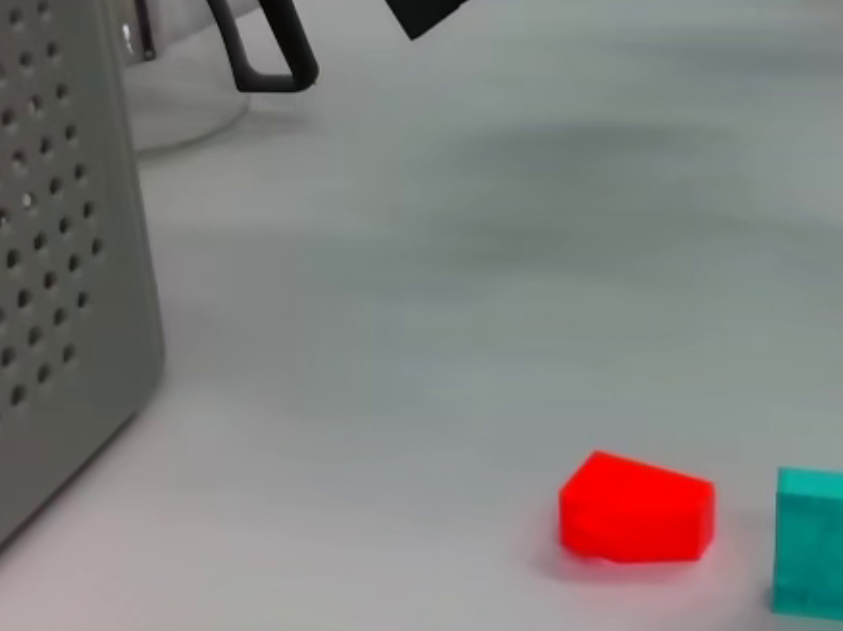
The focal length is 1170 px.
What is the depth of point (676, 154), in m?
0.52
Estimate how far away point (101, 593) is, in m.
0.27
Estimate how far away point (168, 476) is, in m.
0.32
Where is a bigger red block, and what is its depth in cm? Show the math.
Position in the image: (624, 508)
Endpoints: (560, 499), (715, 524)
Size in the image = sqrt((715 - 560)^2 + (524 - 499)^2) = 157 px
Actual size ≈ 3.7 cm
Distance = focal length * actual size / size in the image = 1170 * 3.7 / 157 = 27.6 cm
